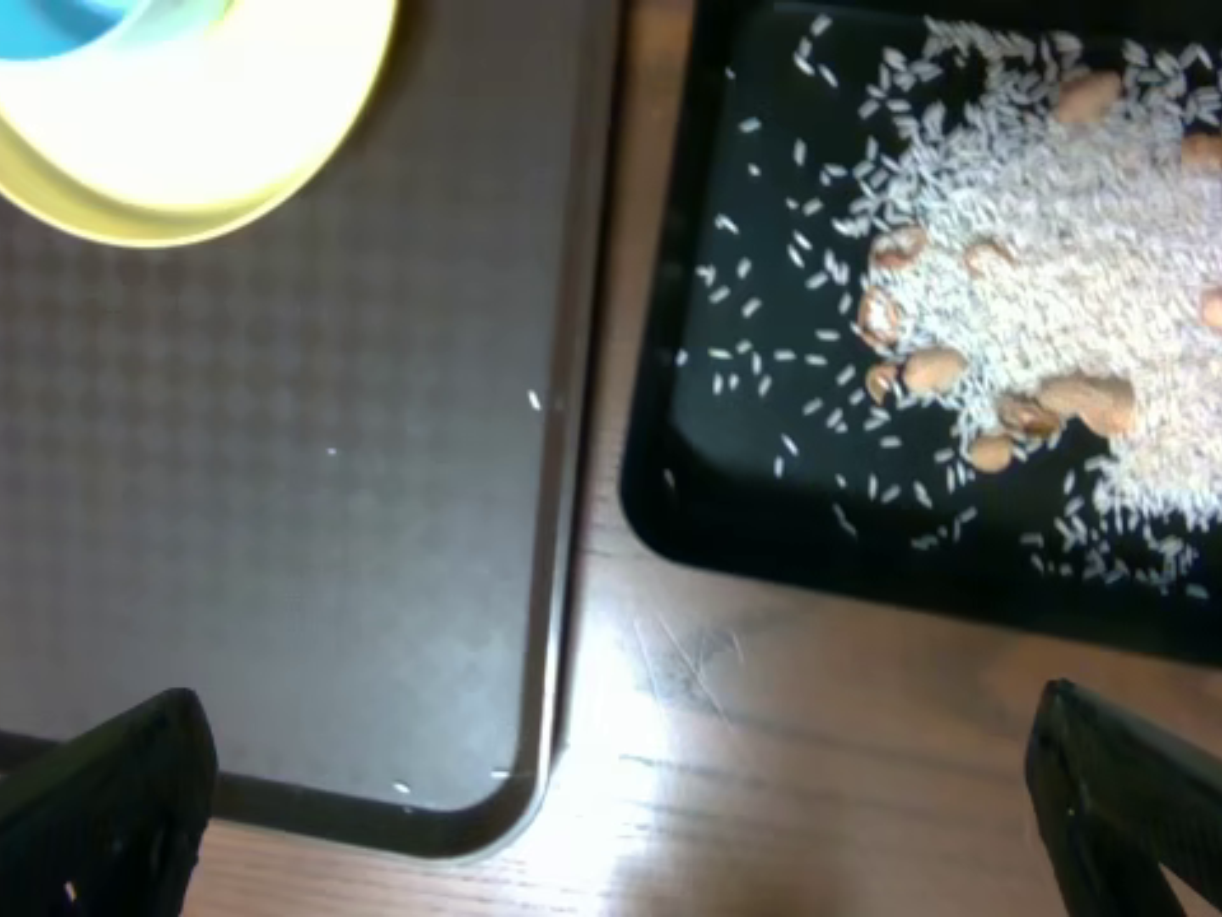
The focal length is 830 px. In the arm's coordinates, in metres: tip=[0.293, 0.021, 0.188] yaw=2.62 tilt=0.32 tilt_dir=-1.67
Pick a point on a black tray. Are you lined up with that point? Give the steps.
Black tray: at (739, 520)
Going straight down, the gripper lands at: (683, 479)
Gap right in the image: about 0.020 m
Gap up in the image: about -0.014 m
Image right, in the arm's axes = (cos(yaw), sin(yaw)) = (cos(2.62), sin(2.62)) = (-0.867, 0.498)
Image up, in the arm's axes = (-sin(yaw), cos(yaw)) = (-0.498, -0.867)
Move = gap right * image right + gap up * image up = 0.020 * (-0.867, 0.498) + (-0.014) * (-0.498, -0.867) = (-0.010, 0.022) m
Target = tip + move = (0.293, 0.021) + (-0.010, 0.022) = (0.283, 0.043) m
Length of the move = sqrt((-0.010)^2 + 0.022^2) = 0.024 m
Lined up (within 0.02 m)? 0.024 >= 0.02, so no
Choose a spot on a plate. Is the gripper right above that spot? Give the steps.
Plate: at (156, 141)
Going straight down, the gripper lands at: (683, 479)
Gap right in the image: about -0.190 m
Gap up in the image: about 0.118 m
Image right, in the arm's axes = (cos(yaw), sin(yaw)) = (cos(2.62), sin(2.62)) = (-0.867, 0.498)
Image up, in the arm's axes = (-sin(yaw), cos(yaw)) = (-0.498, -0.867)
Move = gap right * image right + gap up * image up = -0.190 * (-0.867, 0.498) + 0.118 * (-0.498, -0.867) = (0.106, -0.197) m
Target = tip + move = (0.293, 0.021) + (0.106, -0.197) = (0.399, -0.176) m
Length of the move = sqrt(0.106^2 + (-0.197)^2) = 0.224 m
Lined up (within 0.02 m)? 0.224 >= 0.02, so no
